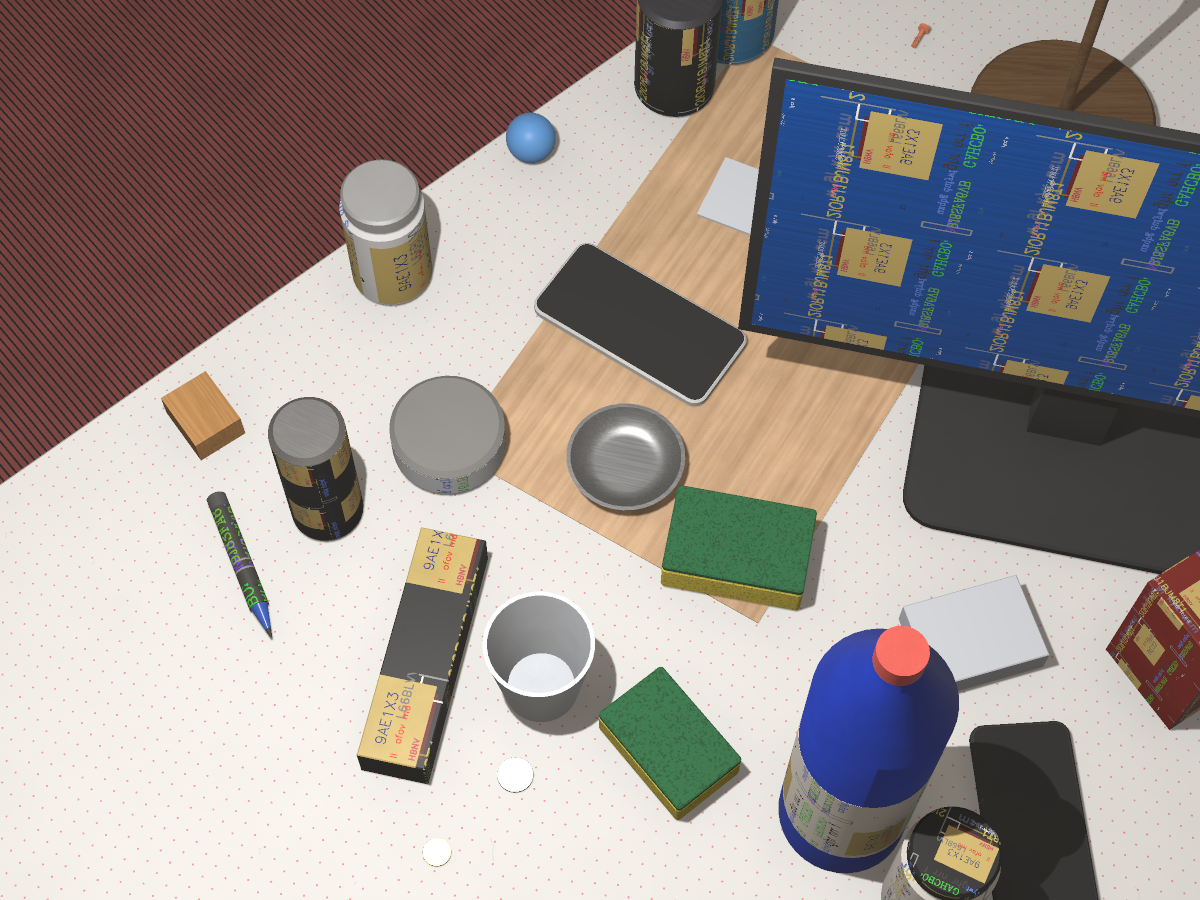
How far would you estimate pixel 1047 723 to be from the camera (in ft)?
4.784

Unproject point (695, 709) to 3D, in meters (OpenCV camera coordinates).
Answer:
(0.066, 0.179, 1.439)

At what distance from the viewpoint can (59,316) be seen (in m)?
2.425

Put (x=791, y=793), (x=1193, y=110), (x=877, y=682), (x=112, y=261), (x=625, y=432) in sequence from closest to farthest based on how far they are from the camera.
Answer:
1. (x=877, y=682)
2. (x=791, y=793)
3. (x=625, y=432)
4. (x=1193, y=110)
5. (x=112, y=261)

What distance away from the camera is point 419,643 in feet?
4.771

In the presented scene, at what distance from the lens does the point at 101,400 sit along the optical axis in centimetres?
237.6

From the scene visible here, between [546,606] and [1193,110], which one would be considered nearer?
[546,606]

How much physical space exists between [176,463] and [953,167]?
63.1cm

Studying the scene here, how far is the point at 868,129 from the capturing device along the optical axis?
1.249m

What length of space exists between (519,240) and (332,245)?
0.870m

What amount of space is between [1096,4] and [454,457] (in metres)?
0.585

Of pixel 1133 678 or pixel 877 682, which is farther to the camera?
pixel 1133 678

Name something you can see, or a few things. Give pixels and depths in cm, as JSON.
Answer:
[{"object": "can", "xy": [448, 434], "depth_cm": 152.5}]

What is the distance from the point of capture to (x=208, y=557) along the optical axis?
4.986 feet

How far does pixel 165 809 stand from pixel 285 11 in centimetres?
143.4

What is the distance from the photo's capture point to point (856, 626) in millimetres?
1499

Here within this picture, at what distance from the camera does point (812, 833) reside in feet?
4.483

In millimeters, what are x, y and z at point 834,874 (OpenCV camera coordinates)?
(160, 289, 1418)
